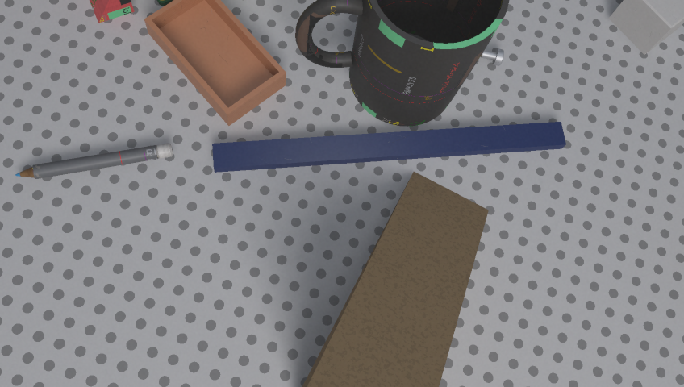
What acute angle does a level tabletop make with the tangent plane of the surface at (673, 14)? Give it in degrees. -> 0°
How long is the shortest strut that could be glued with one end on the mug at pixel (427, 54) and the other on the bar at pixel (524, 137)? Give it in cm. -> 0.6 cm
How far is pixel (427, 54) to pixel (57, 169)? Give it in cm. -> 23.1 cm
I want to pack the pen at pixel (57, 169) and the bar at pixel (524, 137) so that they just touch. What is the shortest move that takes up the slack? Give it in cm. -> 2.5 cm
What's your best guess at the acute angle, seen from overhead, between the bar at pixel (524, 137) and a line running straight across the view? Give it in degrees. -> 6°
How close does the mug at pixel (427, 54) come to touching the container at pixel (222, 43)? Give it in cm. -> 1.8 cm
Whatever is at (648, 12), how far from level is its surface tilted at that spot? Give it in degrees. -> 89°
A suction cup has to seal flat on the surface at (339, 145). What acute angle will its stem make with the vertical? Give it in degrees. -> 0°
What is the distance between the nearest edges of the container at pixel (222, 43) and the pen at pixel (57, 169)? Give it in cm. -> 3.7 cm
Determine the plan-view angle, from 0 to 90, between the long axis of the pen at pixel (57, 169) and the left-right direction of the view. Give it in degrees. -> 13°
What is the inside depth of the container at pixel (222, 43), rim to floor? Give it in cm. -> 1.4 cm
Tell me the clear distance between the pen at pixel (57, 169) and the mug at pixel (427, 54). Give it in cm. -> 9.9 cm
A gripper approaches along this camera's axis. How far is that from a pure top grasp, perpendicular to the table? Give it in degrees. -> 19°
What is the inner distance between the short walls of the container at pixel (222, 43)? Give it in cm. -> 7.9 cm
